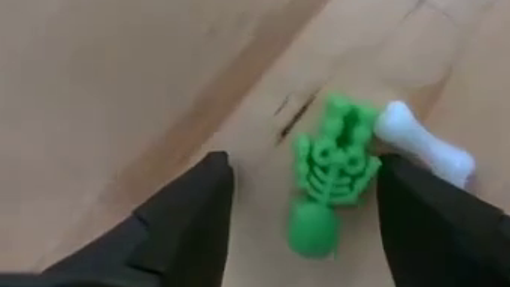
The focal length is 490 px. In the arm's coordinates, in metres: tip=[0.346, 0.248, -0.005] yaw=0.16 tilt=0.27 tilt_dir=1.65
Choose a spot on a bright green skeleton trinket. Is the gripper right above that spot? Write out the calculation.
Bright green skeleton trinket: pixel (328, 178)
Going straight down, the gripper lands at: (309, 178)
Error right in the picture ≈ 0.002 m
Error up in the picture ≈ 0.002 m
Picture right, in the arm's axes = (cos(yaw), sin(yaw)) = (cos(0.16), sin(0.16)) = (0.987, 0.159)
Picture up, in the arm's axes = (-sin(yaw), cos(yaw)) = (-0.159, 0.987)
Move = error right × picture right + error up × picture up = 0.002 × (0.987, 0.159) + 0.002 × (-0.159, 0.987) = (0.002, 0.002) m
Target = tip + move = (0.346, 0.248) + (0.002, 0.002) = (0.348, 0.250) m
Distance to move = √(0.002² + 0.002²) = 0.003 m
Lined up (within 0.02 m)? 0.003 < 0.02, so yes
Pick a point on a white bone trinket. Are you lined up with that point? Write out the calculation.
White bone trinket: pixel (428, 143)
Going straight down, the gripper lands at: (309, 178)
Error right in the picture ≈ 0.026 m
Error up in the picture ≈ 0.008 m
Picture right, in the arm's axes = (cos(yaw), sin(yaw)) = (cos(0.16), sin(0.16)) = (0.987, 0.159)
Picture up, in the arm's axes = (-sin(yaw), cos(yaw)) = (-0.159, 0.987)
Move = error right × picture right + error up × picture up = 0.026 × (0.987, 0.159) + 0.008 × (-0.159, 0.987) = (0.024, 0.012) m
Target = tip + move = (0.346, 0.248) + (0.024, 0.012) = (0.370, 0.260) m
Distance to move = √(0.024² + 0.012²) = 0.027 m
Lined up (within 0.02 m)? 0.027 ≥ 0.02, so no
